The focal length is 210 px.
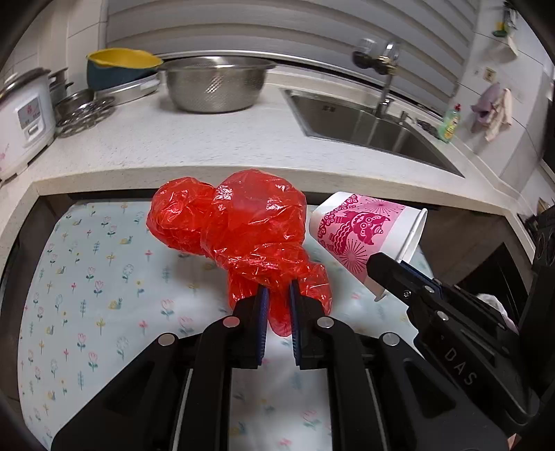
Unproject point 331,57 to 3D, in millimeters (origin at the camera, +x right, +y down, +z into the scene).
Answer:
(210, -661, 630)

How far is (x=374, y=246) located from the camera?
13.8cm

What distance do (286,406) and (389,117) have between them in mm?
955

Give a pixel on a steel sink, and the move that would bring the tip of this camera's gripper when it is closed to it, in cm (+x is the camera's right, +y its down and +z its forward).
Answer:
(364, 121), offset (33.6, -43.7, 58.3)

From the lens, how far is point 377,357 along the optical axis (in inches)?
2.43

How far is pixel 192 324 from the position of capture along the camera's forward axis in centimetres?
19.6

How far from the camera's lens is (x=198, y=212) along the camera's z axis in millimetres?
124

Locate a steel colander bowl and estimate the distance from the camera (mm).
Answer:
(215, 87), 343 mm

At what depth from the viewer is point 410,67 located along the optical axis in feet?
2.071

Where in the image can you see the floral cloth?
[90,278]

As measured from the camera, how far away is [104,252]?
0.749 feet

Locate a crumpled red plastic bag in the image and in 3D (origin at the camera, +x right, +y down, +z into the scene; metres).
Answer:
(239, 226), at (-0.020, 0.000, 0.108)

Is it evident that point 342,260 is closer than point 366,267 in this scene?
No

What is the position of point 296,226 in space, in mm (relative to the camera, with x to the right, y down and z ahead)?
(10, 1, 125)

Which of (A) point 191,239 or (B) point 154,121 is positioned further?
(B) point 154,121

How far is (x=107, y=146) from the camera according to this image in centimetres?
27.4

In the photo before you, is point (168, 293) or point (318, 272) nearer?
point (318, 272)

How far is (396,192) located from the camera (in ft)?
1.147

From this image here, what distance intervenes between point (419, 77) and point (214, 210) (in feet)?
3.736

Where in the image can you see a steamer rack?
(83, 115)

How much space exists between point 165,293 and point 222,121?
1.062 ft

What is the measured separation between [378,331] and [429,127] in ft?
3.195

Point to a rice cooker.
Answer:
(21, 118)
